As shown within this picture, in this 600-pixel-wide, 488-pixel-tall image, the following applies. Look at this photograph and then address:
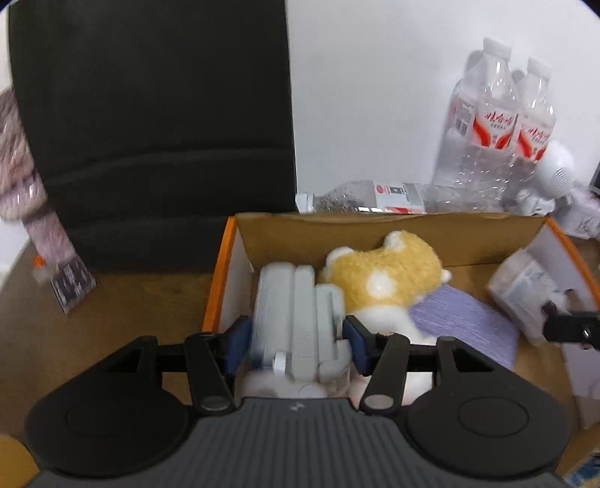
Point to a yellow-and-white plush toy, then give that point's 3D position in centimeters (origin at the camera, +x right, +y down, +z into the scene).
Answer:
(386, 278), at (5.8, 1.7, 18.0)

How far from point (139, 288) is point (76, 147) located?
150mm

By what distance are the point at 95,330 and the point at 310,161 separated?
29.6 cm

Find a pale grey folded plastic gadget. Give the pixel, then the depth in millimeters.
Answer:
(296,312), 143 millimeters

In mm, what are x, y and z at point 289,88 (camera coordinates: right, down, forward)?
(-6, -100, 150)

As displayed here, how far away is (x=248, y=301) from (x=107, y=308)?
0.153 m

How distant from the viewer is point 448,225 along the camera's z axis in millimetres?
215

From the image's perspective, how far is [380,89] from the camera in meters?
0.247

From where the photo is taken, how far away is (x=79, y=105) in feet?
0.463

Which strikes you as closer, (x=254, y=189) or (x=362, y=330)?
(x=362, y=330)

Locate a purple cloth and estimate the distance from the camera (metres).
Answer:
[461, 319], 0.202 metres

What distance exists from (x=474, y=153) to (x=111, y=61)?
1.101 ft

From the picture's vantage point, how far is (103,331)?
214mm

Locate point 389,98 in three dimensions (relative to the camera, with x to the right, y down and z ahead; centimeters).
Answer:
(9.5, -16.3, 25.3)

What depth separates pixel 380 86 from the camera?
24.4 cm

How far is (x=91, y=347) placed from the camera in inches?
7.90

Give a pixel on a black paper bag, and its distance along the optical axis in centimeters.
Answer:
[150,113], 15.6 centimeters

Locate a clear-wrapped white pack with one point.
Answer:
(521, 293)

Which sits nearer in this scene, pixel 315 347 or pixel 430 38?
pixel 315 347

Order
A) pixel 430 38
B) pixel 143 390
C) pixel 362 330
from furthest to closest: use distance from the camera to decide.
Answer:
pixel 430 38 > pixel 362 330 > pixel 143 390

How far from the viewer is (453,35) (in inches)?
7.46

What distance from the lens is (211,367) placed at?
0.248ft
